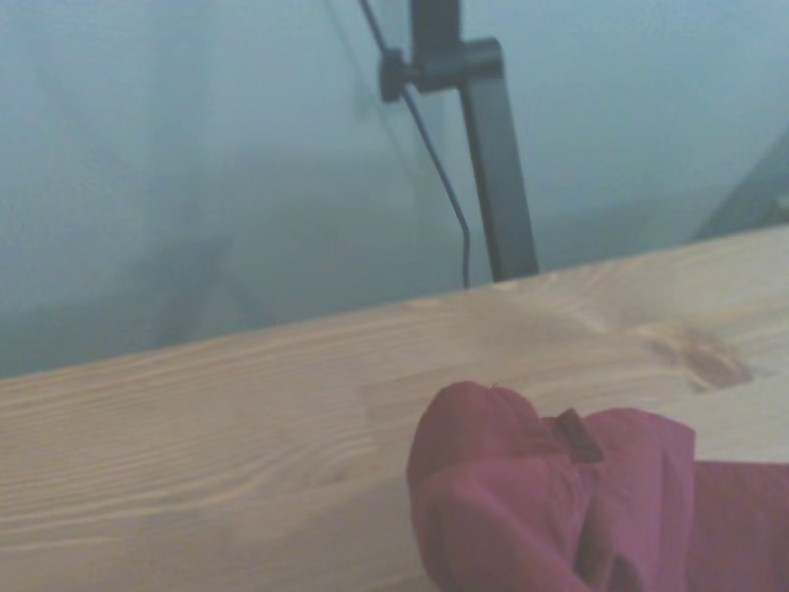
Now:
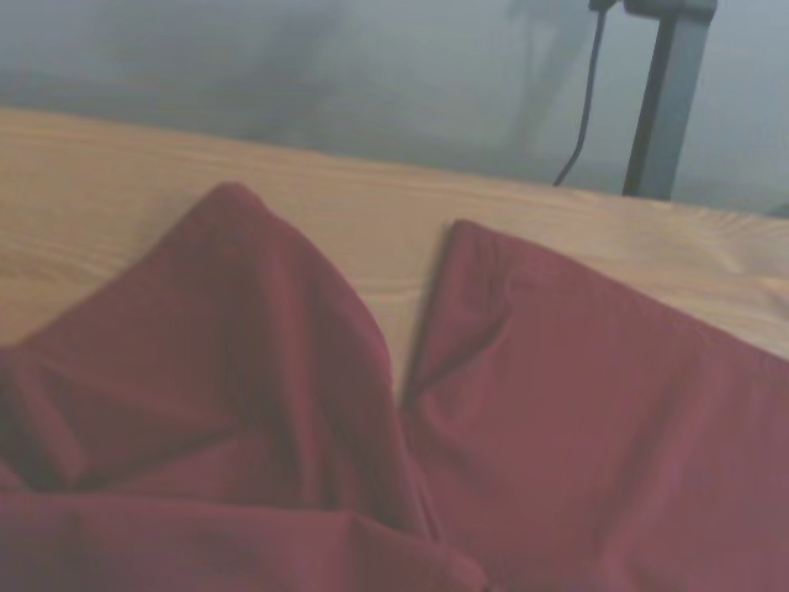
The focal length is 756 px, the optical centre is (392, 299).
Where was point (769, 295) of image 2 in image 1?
[648, 342]
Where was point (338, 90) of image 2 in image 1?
[232, 248]
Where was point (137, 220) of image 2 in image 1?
out of view
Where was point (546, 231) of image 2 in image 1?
[389, 357]
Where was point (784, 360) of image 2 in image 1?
[682, 410]
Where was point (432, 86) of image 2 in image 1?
[320, 215]
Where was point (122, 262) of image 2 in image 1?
out of view
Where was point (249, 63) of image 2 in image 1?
[135, 254]
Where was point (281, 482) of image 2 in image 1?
out of view
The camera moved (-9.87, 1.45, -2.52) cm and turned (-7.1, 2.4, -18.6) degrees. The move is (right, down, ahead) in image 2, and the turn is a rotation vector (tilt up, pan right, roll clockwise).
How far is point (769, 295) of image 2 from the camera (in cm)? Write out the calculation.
Same point in image 1: (648, 342)
Lens distortion: small
With the camera's turn undone = (648, 342) rotated by (7.1, -2.4, 18.6) degrees = (601, 323)
Disparity in x = 601 − 769 = -168 px
Pixels from centre = 601 − 392 = 209 px
Depth = (focal length × move right − pixels from centre × move ahead) / disparity = (756 × (-9.87) − 209 × (-2.52)) / (-168) = (-7461.72 − (-526.68)) / (-168) = -6935.04 / (-168) = 41.3 cm
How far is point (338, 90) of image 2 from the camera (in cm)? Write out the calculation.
Same point in image 1: (232, 248)
Lens distortion: small
With the camera's turn undone = (232, 248) rotated by (7.1, -2.4, 18.6) degrees = (236, 98)
Disparity in x = 236 − 338 = -102 px
Pixels from centre = 236 − 392 = -156 px
Depth = (focal length × move right − pixels from centre × move ahead) / disparity = (756 × (-9.87) − (-156) × (-2.52)) / (-102) = (-7461.72 − 393.12) / (-102) = -7854.84 / (-102) = 77.0 cm
